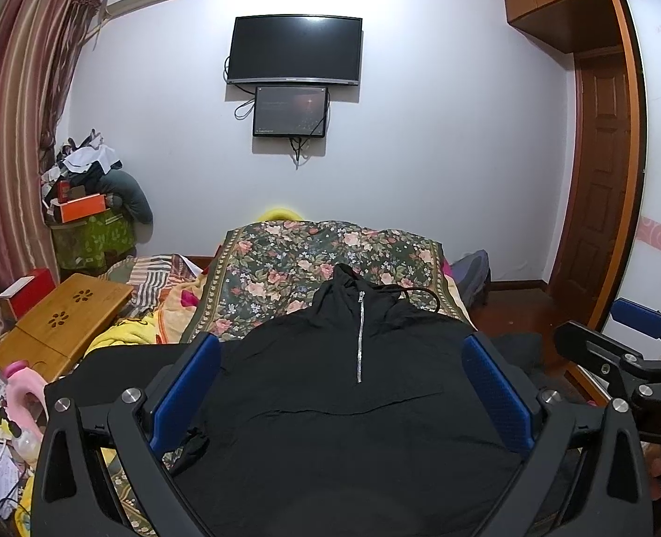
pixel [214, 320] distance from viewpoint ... 640 mm
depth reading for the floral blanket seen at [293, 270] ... 818 mm
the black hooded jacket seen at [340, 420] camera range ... 345 mm
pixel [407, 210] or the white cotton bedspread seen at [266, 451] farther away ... not in frame
